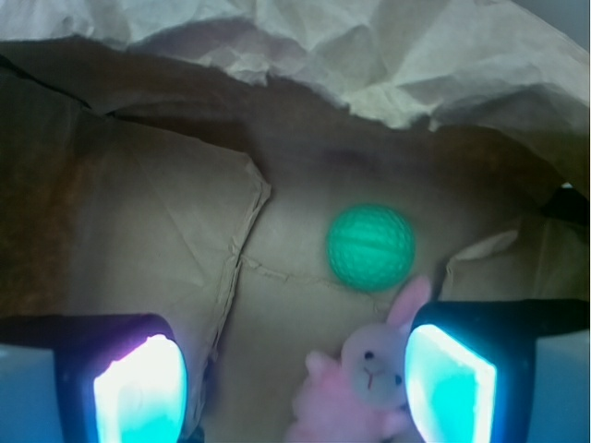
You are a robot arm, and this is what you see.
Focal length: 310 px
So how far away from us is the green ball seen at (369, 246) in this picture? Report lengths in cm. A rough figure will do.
12
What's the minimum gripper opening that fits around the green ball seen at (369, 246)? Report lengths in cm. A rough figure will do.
4
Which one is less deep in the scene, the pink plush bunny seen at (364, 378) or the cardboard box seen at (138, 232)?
pink plush bunny
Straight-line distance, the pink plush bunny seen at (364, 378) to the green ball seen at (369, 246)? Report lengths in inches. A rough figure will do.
2
